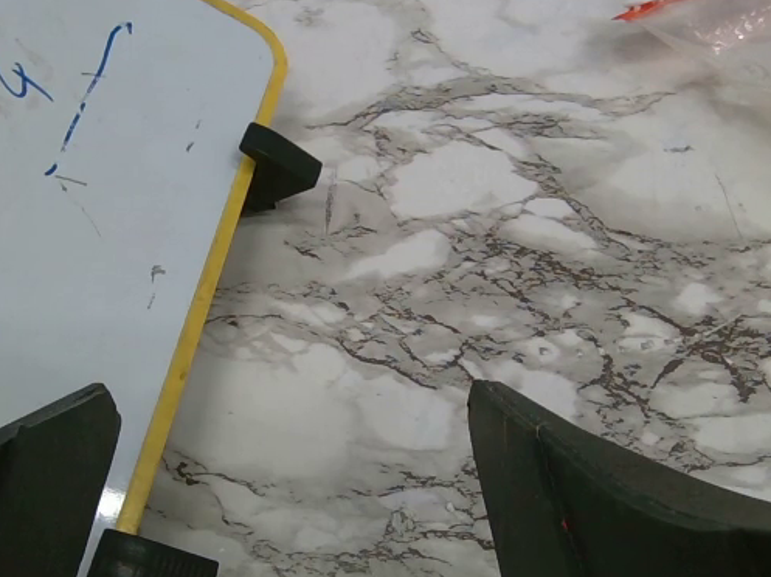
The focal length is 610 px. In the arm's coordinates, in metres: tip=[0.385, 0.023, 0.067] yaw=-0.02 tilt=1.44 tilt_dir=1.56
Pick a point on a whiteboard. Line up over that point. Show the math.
Whiteboard: at (5, 217)
Going straight down, the gripper lands at: (314, 467)
Gap right in the picture ≈ -0.085 m
Gap up in the picture ≈ 0.058 m
Picture right, in the arm's axes = (cos(yaw), sin(yaw)) = (cos(-0.02), sin(-0.02)) = (1.000, -0.020)
Picture up, in the arm's axes = (-sin(yaw), cos(yaw)) = (0.020, 1.000)
Move = gap right × picture right + gap up × picture up = -0.085 × (1.000, -0.020) + 0.058 × (0.020, 1.000) = (-0.084, 0.060) m
Goal = tip + move = (0.385, 0.023) + (-0.084, 0.060) = (0.301, 0.083) m
Distance to move = √((-0.084)² + 0.060²) = 0.103 m
Lined up before the move (within 0.02 m)? 0.103 ≥ 0.02, so no
